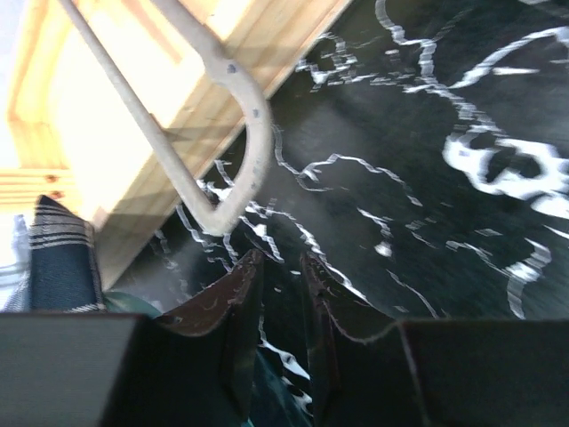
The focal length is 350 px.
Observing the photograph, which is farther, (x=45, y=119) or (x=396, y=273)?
(x=45, y=119)

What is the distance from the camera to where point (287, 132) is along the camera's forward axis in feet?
0.665

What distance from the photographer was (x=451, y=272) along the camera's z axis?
151 mm

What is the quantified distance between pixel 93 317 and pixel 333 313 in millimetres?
59

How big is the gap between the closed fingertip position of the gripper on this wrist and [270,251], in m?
0.069

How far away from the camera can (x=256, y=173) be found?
138 millimetres

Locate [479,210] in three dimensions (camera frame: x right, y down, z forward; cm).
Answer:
(8.0, -0.3, 14.2)

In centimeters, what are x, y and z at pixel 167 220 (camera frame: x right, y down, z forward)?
(-9.8, 0.3, 28.7)

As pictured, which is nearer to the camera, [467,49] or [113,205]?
[467,49]

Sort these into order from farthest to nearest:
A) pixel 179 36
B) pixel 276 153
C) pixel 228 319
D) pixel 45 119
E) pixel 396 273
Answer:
pixel 45 119 > pixel 179 36 > pixel 276 153 > pixel 396 273 > pixel 228 319

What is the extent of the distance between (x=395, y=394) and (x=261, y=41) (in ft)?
0.548

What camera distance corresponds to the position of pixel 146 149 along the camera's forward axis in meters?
0.204

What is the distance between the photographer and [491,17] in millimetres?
135

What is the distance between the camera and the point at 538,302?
0.132m

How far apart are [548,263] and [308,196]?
11.4cm

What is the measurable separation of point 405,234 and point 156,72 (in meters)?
0.233

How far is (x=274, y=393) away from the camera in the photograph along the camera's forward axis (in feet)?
0.708

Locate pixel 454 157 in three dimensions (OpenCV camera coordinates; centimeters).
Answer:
(7.2, -2.5, 14.7)

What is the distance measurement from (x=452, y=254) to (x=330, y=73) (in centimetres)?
10.9

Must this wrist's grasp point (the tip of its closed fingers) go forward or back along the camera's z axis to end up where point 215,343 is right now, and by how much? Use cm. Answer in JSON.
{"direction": "back", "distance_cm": 8.5}

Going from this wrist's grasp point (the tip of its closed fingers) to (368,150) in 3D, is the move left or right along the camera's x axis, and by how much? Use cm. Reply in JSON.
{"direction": "right", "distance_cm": 4.3}

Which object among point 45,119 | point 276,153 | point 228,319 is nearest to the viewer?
point 228,319

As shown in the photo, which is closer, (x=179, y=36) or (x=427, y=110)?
(x=427, y=110)

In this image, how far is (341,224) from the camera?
0.184m

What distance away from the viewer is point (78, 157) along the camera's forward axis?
1.237 ft

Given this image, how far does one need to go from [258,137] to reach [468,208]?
92mm

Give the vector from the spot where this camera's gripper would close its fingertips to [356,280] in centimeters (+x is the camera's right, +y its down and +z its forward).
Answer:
(3.9, 1.4, 3.2)
